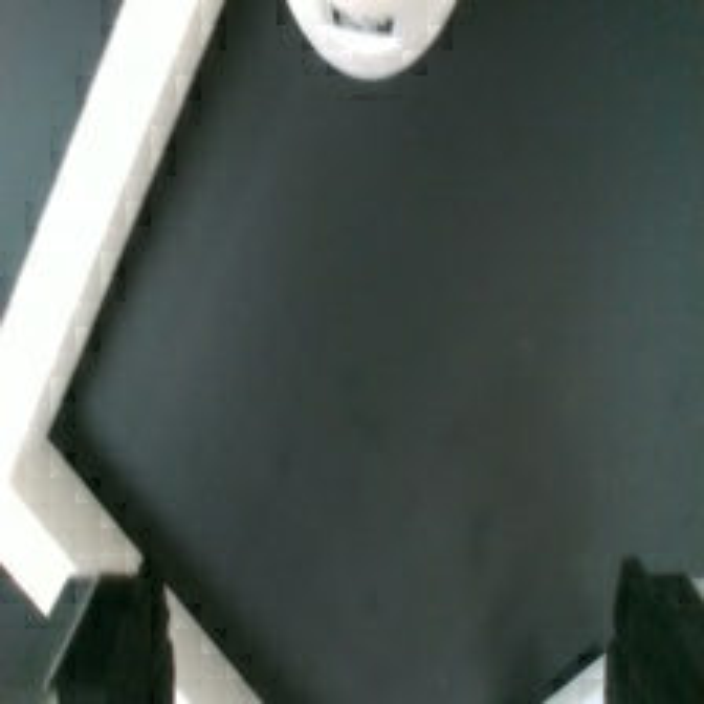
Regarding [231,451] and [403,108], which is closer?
[403,108]

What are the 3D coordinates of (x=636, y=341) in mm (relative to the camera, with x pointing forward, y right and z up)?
(229, 128, 1)

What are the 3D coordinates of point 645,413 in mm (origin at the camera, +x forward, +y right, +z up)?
(234, 135, -18)

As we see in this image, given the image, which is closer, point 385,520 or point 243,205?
point 243,205

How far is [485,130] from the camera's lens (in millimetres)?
215

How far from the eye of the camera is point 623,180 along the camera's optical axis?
21.8 centimetres

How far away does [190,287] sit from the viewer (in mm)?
227

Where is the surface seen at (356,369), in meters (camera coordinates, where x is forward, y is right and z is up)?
(0.232, 0.000, -0.006)

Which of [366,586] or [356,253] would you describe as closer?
[356,253]

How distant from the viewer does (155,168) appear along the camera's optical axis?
21.9 centimetres

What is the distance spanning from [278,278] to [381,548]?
0.091m

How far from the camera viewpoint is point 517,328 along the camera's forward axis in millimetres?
229

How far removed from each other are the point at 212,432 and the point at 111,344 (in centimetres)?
5.1

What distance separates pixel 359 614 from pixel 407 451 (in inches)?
2.17

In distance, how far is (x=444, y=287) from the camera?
226 millimetres

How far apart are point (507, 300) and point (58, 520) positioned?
218mm

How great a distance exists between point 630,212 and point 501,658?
136 mm

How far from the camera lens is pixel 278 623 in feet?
0.831

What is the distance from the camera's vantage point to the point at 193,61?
0.681ft

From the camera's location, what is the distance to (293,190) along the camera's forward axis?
220 mm

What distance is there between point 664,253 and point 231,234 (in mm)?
194
